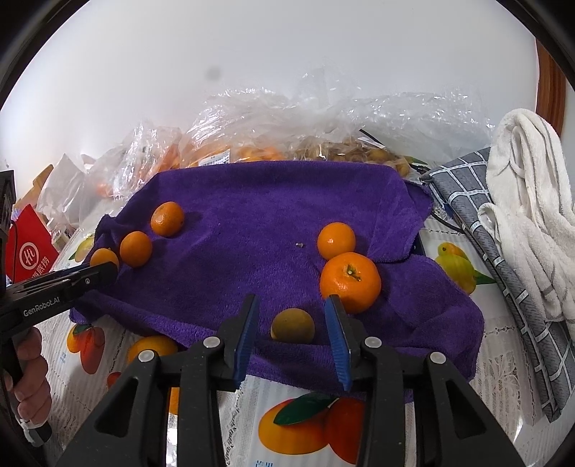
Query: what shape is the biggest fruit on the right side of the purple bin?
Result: it's round, like a slightly squashed ball.
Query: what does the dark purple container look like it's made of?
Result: it looks like soft fabric, maybe felt.
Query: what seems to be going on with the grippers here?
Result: they seem to be moving small round fruit into or out of a container.
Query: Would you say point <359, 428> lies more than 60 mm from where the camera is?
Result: Yes
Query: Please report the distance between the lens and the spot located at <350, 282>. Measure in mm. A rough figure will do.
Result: 131 mm
